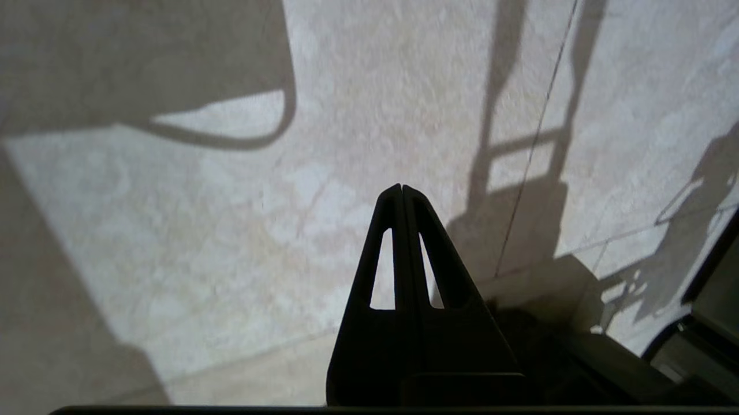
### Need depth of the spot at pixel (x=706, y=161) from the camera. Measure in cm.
51.7 centimeters

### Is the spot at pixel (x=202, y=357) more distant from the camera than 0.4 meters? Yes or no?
no

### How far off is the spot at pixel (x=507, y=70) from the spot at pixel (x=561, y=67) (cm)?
5.9 centimeters

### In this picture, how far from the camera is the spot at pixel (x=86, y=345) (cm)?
25.4 centimeters

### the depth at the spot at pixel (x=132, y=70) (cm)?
18.8 centimeters

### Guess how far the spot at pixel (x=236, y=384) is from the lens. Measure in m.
0.336 meters

